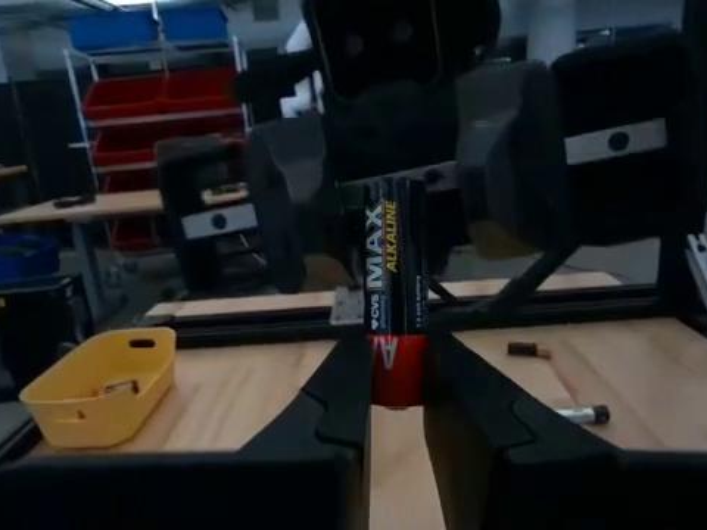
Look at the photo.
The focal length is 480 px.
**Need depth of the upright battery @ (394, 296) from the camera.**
about 101 mm

